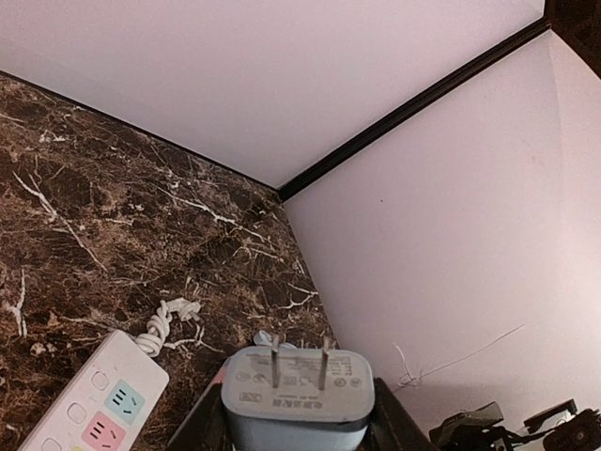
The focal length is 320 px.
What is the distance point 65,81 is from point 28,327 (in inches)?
15.03

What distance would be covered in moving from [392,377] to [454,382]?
149mm

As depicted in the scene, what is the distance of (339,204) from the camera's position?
0.854 m

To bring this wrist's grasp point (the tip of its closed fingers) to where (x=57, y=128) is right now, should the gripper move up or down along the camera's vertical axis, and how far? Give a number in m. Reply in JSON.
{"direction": "up", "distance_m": 0.194}

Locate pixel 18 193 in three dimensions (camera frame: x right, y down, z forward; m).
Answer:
(-0.313, -0.038, 0.274)

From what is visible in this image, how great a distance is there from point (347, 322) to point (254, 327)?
349 millimetres

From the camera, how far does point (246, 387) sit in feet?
0.265

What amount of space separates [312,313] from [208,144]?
0.429 meters

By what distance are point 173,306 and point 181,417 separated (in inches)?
5.40

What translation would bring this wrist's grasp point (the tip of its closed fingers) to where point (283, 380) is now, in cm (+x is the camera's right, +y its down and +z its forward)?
(-0.5, -1.2, -1.0)

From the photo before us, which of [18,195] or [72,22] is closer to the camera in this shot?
[18,195]

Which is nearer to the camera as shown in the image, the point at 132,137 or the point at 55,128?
the point at 55,128

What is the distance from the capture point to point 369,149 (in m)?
0.834

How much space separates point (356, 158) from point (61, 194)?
2.338ft

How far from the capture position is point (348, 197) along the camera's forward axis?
0.843m

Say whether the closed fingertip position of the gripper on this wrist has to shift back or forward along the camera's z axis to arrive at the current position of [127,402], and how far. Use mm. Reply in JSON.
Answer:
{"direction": "forward", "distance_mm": 153}

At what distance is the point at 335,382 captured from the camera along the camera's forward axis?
8.2cm

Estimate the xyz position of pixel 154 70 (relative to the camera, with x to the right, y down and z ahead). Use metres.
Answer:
(-0.227, -0.255, 0.454)

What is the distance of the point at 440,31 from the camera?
0.574 metres

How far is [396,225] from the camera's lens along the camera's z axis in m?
0.760

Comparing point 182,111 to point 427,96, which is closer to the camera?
point 182,111

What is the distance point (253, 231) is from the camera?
0.667 metres

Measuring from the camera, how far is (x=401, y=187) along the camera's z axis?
0.770 m

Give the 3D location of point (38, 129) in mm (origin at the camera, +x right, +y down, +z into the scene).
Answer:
(-345, -132, 330)

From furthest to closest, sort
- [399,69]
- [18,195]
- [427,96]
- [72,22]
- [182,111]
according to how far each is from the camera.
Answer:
[427,96] > [399,69] > [182,111] > [72,22] > [18,195]

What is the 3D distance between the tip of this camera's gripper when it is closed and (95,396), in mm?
243

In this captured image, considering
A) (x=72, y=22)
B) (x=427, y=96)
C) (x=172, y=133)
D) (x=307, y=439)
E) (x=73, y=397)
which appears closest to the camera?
(x=307, y=439)
